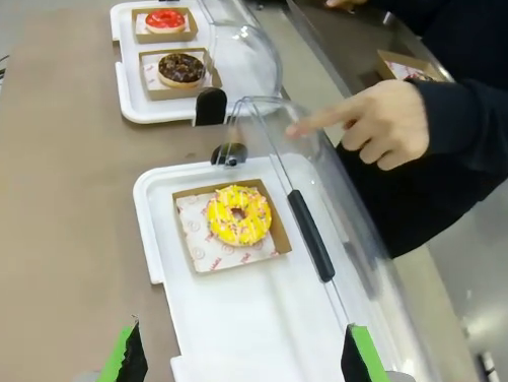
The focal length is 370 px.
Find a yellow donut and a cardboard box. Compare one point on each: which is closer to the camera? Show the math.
Yellow donut: pixel (242, 230), depth ~ 51.7 cm
Cardboard box: pixel (139, 13), depth ~ 76.4 cm
Comparison: 51.7 < 76.4
Answer: yellow donut
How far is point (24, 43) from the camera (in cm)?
68.3
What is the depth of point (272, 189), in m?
0.59
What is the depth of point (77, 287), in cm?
46.3
